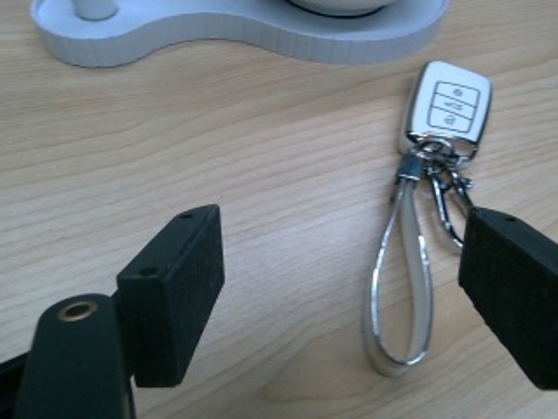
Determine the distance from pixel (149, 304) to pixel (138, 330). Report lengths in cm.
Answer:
Approximately 0.6 centimeters
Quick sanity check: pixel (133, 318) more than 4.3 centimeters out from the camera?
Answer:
Yes
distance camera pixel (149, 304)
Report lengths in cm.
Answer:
Approximately 7.1 centimeters
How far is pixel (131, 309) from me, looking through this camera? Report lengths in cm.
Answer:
Approximately 7.1 centimeters
